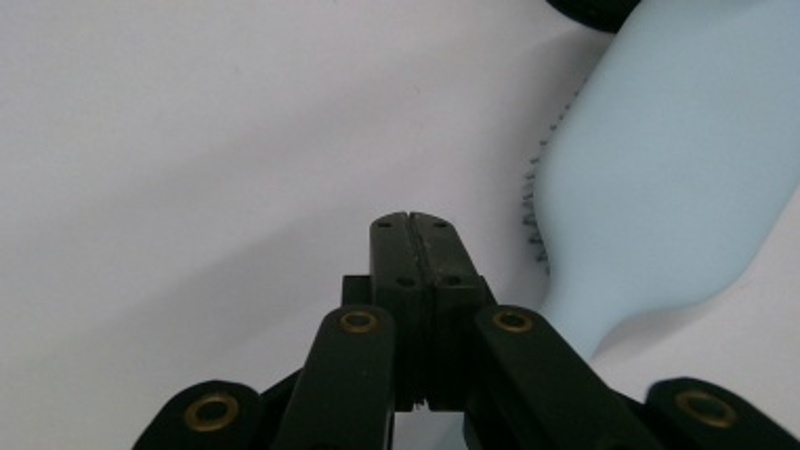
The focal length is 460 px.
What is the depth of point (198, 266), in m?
0.165
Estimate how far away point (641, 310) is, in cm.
13.7
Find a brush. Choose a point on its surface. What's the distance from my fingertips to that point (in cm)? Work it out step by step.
Where the fingertips would meet: at (418, 260), depth ~ 11.2 cm
Brush: at (668, 179), depth ~ 13.4 cm
Ahead = object depth - fingertip depth = 13.4 - 11.2 = 2.2 cm
Right of the fingertips ~ 7.7 cm
Down from the fingertips ~ -2.4 cm
Distance = sqrt(ahead**2 + right**2 + down**2) = sqrt(2.2**2 + 7.7**2 + (-2.4)**2) = 8.4 cm
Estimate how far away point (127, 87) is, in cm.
17.7
